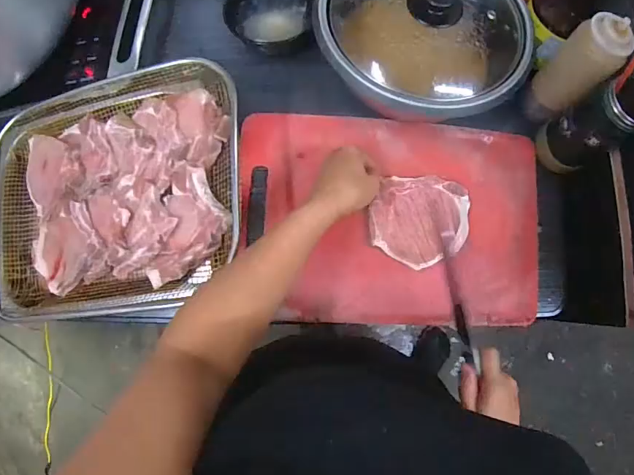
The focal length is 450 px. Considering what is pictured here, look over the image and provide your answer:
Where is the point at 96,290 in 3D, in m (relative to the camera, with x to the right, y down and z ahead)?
(-0.269, 0.057, 0.495)

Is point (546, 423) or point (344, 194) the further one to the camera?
point (546, 423)

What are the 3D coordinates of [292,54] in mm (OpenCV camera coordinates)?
(-44, -262, 609)

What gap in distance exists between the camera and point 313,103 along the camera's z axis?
0.631 meters

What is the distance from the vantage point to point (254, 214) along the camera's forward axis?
22.52 inches

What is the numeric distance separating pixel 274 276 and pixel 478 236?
299mm

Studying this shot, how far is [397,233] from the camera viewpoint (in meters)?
0.531

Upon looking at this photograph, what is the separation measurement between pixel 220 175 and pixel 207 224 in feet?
0.198

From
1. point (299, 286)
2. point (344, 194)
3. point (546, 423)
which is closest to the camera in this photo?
point (344, 194)

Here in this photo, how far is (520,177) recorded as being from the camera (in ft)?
1.804

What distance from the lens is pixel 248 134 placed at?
0.567 m

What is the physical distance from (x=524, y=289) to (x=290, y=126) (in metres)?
0.368

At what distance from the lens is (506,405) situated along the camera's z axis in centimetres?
41.7

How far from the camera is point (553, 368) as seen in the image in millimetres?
1255

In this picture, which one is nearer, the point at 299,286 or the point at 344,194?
the point at 344,194

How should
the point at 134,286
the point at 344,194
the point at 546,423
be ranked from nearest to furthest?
the point at 344,194 < the point at 134,286 < the point at 546,423

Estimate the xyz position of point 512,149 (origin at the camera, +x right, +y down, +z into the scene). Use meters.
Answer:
(0.258, -0.124, 0.557)

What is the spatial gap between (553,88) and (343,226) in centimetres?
31.9

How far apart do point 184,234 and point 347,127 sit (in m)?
0.240

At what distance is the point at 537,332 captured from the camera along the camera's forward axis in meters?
1.266

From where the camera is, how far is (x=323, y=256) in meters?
0.554

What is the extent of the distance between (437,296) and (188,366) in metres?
0.357
